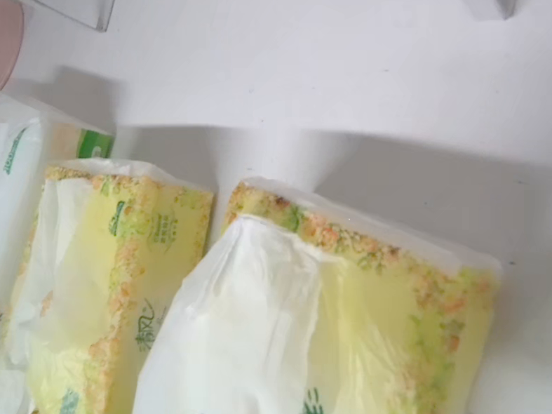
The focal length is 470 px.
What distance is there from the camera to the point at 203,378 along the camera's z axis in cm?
16.4

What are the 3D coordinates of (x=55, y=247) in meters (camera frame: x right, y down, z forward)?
(-0.110, 0.018, 0.254)

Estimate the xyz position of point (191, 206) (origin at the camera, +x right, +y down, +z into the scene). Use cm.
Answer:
(-3.9, -0.1, 23.5)

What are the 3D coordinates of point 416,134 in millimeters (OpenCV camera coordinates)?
(57, -28, 183)

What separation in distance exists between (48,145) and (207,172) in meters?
0.10

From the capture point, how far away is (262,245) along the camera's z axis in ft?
0.51

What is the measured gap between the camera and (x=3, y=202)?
296mm

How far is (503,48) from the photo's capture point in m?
0.17

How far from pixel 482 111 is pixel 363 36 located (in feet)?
0.22

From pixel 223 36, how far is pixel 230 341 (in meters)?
0.17

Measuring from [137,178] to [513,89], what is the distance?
163 mm

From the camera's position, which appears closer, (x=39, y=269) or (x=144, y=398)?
(x=144, y=398)

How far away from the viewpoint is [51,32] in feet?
1.34

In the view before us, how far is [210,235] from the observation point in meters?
0.25

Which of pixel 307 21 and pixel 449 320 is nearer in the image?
pixel 449 320

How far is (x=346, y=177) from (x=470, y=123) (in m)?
0.06

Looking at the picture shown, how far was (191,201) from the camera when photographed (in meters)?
0.23

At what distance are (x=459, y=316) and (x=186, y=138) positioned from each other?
19.1 cm

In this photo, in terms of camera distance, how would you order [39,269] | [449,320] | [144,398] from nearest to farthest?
[449,320], [144,398], [39,269]

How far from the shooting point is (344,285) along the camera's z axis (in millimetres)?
135

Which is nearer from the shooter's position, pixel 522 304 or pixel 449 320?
pixel 449 320

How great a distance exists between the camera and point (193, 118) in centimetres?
27.3

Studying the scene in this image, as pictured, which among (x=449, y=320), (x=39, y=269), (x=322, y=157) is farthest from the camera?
(x=39, y=269)
